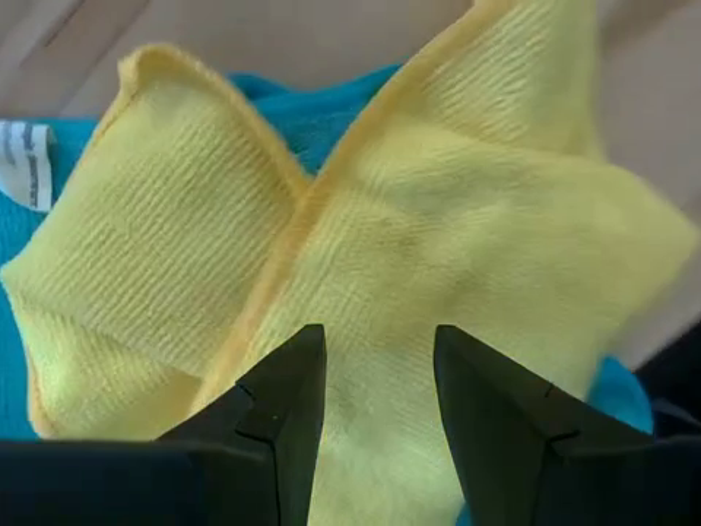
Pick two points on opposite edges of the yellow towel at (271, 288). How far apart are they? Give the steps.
Actual size ≈ 18.5 cm
Opposite edges: (16, 323), (700, 230)
Size in the image = √((700 − 16)² + (323 − 230)²) = 690 px
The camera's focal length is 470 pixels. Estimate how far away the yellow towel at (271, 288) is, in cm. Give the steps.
Distance from the camera = focal length × actual size / size in the image = 470 × 18.5 / 690 = 12.6 cm
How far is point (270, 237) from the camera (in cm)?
11.8
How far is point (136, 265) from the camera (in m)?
0.116
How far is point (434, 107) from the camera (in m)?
0.117
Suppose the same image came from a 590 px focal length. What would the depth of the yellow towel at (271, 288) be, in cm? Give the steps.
Distance from the camera = focal length × actual size / size in the image = 590 × 18.5 / 690 = 15.8 cm
